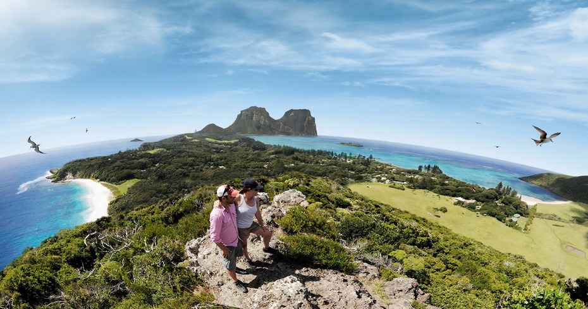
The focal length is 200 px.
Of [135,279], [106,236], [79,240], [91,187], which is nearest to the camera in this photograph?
[135,279]

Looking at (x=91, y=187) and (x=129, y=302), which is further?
(x=91, y=187)

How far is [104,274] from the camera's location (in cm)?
623

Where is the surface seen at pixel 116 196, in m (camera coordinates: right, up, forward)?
(-58.42, -13.75, 66.94)

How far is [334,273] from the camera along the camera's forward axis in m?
6.09

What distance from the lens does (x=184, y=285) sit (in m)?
5.12

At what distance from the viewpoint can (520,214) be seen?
56062mm

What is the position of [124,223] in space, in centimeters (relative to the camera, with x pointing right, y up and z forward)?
(-1158, -472, 1391)

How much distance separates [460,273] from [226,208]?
39.3ft

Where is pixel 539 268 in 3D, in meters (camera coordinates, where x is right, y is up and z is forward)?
(33.39, -15.47, 27.62)

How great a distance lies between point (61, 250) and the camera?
12.5 metres

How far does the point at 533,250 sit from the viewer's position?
36.8 metres

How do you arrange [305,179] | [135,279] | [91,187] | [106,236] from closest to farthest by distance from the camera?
[135,279] < [106,236] < [305,179] < [91,187]

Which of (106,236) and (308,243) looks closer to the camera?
(308,243)

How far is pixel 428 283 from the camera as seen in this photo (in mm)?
7551

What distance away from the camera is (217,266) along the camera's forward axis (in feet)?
18.4

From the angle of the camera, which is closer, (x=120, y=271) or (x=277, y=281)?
(x=277, y=281)

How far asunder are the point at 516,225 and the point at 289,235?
63.0 meters

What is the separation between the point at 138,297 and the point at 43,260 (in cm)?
1012

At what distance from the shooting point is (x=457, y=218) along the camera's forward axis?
4441 cm

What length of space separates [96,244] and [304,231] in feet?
34.2

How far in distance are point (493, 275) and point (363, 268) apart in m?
8.10

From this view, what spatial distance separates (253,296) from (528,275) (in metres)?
22.1
